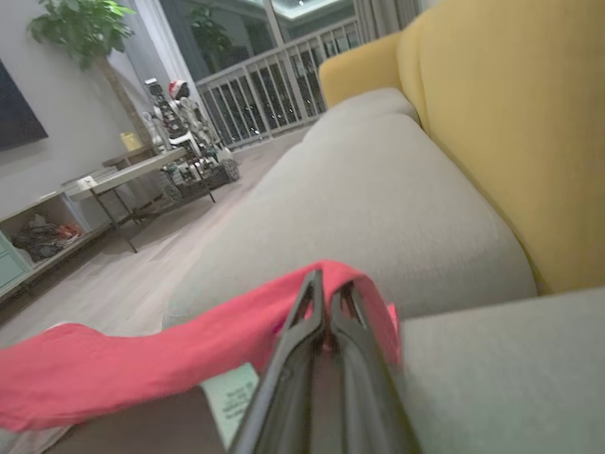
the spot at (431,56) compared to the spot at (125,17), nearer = spot at (431,56)
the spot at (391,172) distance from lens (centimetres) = 60.3
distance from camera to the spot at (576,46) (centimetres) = 27.2
